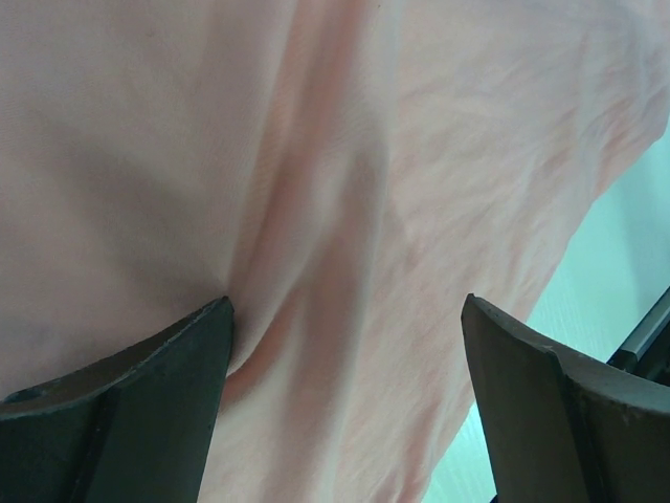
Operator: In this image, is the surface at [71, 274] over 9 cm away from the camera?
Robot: yes
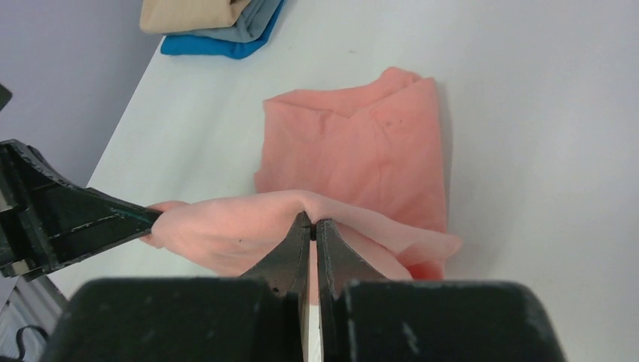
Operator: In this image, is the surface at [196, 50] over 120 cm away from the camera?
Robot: no
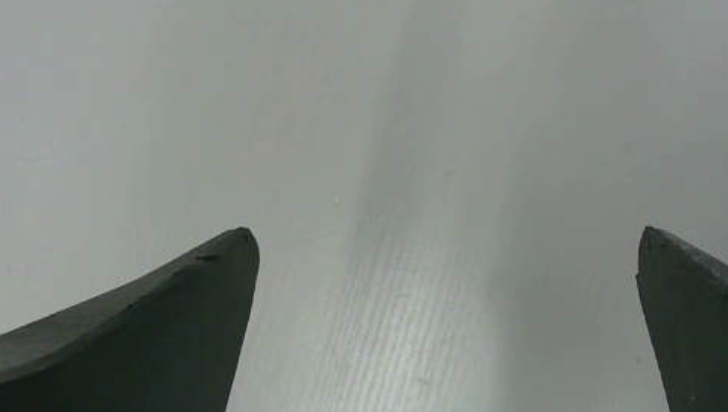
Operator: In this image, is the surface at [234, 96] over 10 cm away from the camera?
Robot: yes
